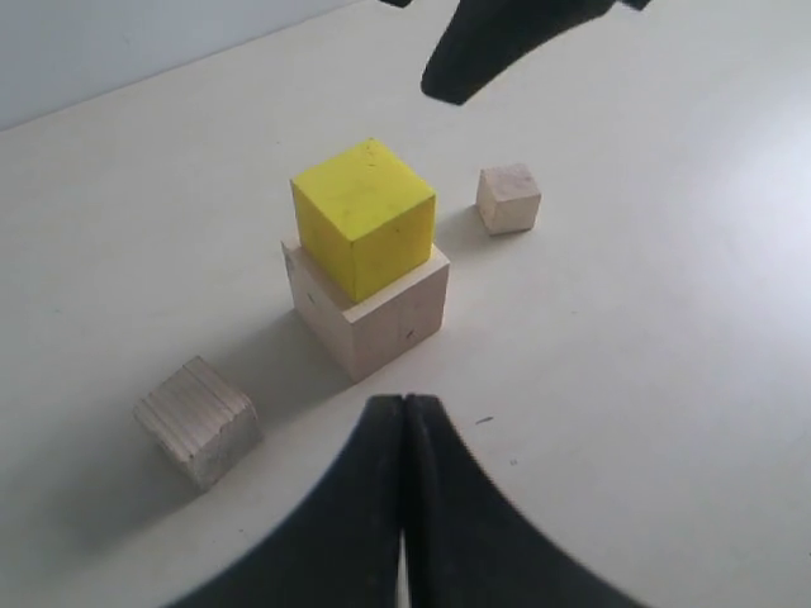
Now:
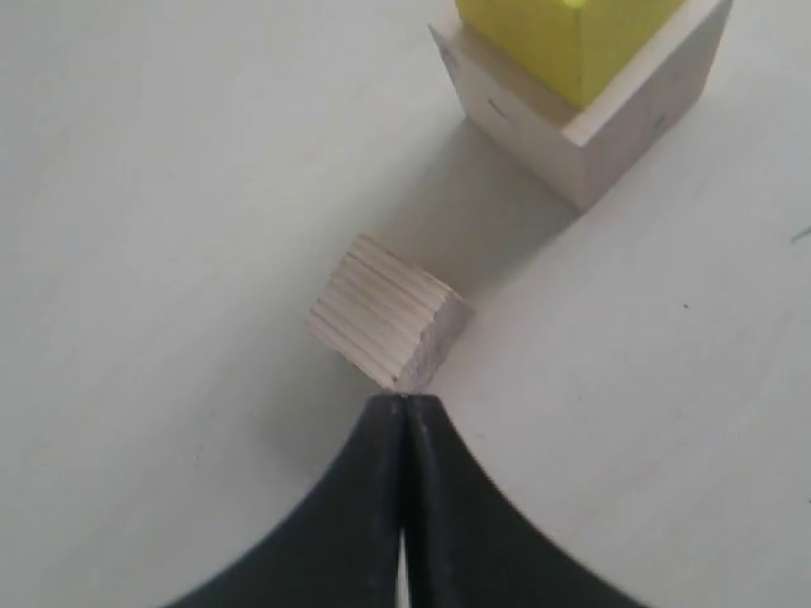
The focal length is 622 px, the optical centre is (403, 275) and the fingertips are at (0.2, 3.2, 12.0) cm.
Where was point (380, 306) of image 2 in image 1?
[195, 403]
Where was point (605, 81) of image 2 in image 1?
[371, 290]
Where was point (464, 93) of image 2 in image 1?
[295, 289]
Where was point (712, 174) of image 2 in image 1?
[439, 375]
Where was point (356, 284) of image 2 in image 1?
[182, 387]
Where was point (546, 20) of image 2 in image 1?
[339, 244]
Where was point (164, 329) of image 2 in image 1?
out of view
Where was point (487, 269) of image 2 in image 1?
[281, 409]
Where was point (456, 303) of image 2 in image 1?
[252, 418]
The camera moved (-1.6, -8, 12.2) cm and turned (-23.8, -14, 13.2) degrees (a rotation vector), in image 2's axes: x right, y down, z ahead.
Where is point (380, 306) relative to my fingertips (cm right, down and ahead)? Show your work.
Match in image 1: (195, 403)
Lens distortion: small
With the camera's turn undone = (195, 403) rotated by (23.8, 14, -13.2) degrees = (359, 167)
Shift in y = 167 − 306 = -139 px
Pixels from centre = 167 − 275 = -108 px
Depth = (focal length × move down − pixels from centre × move ahead) ÷ shift = (622 × (-8) − (-108) × 12.2) ÷ (-139) = (-4976 − (-1317.6)) ÷ (-139) = -3658.4 ÷ (-139) = 26.3 cm
Right of the camera = (x − centre x) × depth ÷ focal length = (380 − 403) × 26.3 ÷ 622 = -1.0 cm
Down from the camera = (y − centre y) × depth ÷ focal length = (306 − 275) × 26.3 ÷ 622 = 1.3 cm
Offset = (right, down, depth) − fingertips = (-1.0, 1.3, 26.3) − (0.2, 3.2, 12.0) = (-1.2, -1.9, 14.3) cm
Would closing now pinch that exact spot? no
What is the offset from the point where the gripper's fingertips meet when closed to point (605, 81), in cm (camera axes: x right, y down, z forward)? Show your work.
Match in image 1: (371, 290)
Lens distortion: small
With the camera's turn undone = (371, 290) rotated by (23.8, 14, -13.2) degrees = (501, 6)
Shift in x = 501 − 605 = -104 px
Pixels from centre = 501 − 403 = 98 px
Depth = (focal length × move right − pixels from centre × move ahead) ÷ shift = (622 × (-1.6) − 98 × 12.2) ÷ (-104) = (-995.2 − 1195.6) ÷ (-104) = -2190.8 ÷ (-104) = 21.1 cm
Right of the camera = (x − centre x) × depth ÷ focal length = (605 − 403) × 21.1 ÷ 622 = 6.9 cm
Down from the camera = (y − centre y) × depth ÷ focal length = (81 − 275) × 21.1 ÷ 622 = -6.6 cm
Offset = (right, down, depth) − fingertips = (6.9, -6.6, 21.1) − (0.2, 3.2, 12.0) = (6.7, -9.8, 9.1) cm
Would closing now pinch that exact spot? no
